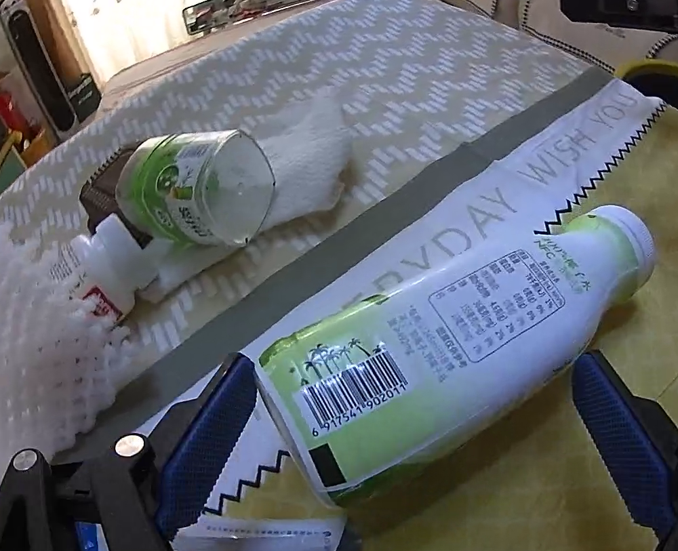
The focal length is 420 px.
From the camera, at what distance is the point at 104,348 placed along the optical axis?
156 mm

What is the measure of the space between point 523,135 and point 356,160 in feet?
0.340

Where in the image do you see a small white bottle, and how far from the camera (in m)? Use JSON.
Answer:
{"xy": [118, 269], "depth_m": 0.173}

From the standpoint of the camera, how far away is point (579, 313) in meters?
0.112

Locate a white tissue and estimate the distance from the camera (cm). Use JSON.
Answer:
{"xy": [312, 154], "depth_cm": 21.7}

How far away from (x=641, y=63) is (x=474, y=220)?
1.257ft

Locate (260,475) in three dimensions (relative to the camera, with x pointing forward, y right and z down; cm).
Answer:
(14.5, -3.2, 7.5)

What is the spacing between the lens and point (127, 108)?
0.963ft

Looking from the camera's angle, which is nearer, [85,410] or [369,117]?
[85,410]

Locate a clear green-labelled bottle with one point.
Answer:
(196, 194)

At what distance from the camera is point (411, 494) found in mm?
131

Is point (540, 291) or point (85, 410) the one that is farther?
point (85, 410)

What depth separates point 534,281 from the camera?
114 millimetres

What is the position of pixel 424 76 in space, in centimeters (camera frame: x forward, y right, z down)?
(28.4, 6.0, -14.9)

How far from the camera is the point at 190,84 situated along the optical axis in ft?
0.999

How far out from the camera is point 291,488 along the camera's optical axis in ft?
0.458

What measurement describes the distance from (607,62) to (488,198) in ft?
3.892

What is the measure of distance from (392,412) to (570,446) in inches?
3.19

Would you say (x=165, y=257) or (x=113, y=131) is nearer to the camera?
(x=165, y=257)

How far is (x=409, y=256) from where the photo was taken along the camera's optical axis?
0.624 feet
